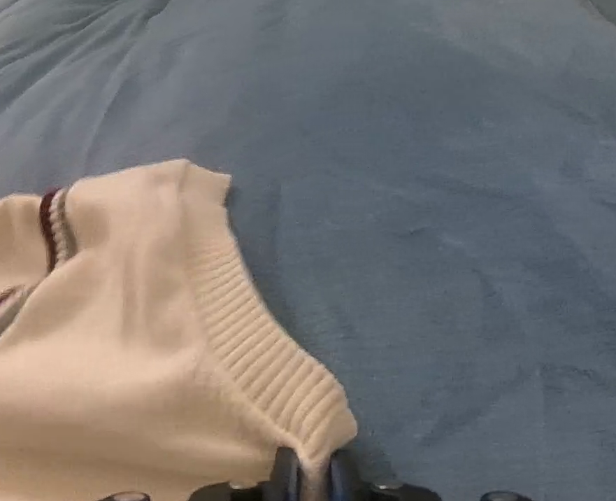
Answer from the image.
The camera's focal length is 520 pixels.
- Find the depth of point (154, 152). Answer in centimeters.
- 30.2cm.
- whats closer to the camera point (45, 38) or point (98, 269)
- Point (98, 269).
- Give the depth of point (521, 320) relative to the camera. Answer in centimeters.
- 18.9cm.
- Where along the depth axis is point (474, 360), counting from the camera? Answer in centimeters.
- 18.2cm.
